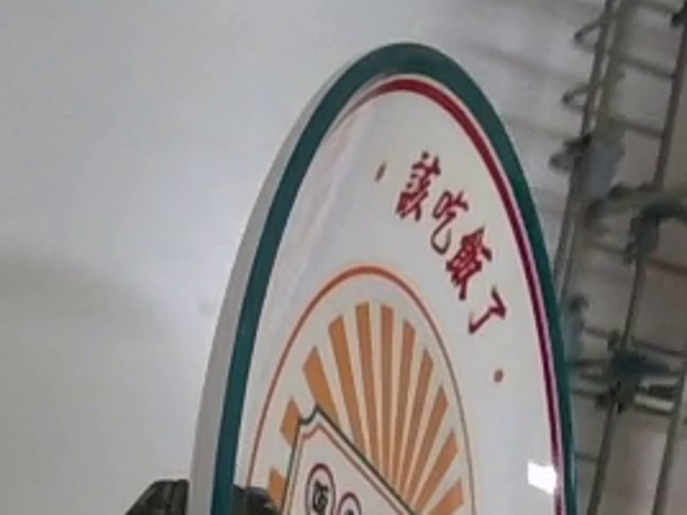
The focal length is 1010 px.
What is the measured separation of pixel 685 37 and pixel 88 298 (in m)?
0.321

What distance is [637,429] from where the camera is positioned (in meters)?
0.519

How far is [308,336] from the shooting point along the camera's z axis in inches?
6.95

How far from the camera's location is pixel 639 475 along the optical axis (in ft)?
1.695

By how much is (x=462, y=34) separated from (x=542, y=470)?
0.280 meters

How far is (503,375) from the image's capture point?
0.250 m

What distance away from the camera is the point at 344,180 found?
0.185 metres

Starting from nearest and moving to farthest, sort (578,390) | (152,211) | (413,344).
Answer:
(413,344)
(152,211)
(578,390)

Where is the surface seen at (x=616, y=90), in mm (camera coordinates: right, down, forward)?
(132, -79, 520)

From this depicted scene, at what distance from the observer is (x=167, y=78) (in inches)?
17.50

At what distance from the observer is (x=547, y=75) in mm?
512

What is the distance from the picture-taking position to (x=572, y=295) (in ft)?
1.658

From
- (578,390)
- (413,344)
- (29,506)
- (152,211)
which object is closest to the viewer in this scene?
(413,344)

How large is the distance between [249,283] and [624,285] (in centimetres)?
41.4

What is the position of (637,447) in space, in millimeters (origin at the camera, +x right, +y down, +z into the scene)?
(149, 97, 518)

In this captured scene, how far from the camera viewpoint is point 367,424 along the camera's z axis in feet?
0.650

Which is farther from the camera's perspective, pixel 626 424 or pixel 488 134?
pixel 626 424

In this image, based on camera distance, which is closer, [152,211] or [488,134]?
[488,134]

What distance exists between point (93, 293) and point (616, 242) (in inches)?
10.29

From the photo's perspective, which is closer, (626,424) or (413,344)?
(413,344)

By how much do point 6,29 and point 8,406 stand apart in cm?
15.7

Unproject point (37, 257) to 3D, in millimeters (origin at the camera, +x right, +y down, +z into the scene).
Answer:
(-129, 0, 417)

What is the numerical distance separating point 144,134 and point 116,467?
0.144 meters
